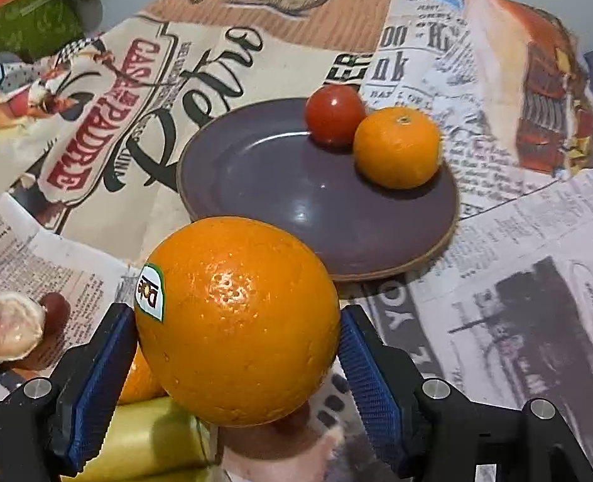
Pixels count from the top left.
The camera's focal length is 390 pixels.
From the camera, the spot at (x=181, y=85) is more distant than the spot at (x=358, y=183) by 84 mm.
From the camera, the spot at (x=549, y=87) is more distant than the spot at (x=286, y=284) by 245 mm.
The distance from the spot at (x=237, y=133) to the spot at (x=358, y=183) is 102 mm.
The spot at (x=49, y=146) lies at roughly 301 mm from the camera.
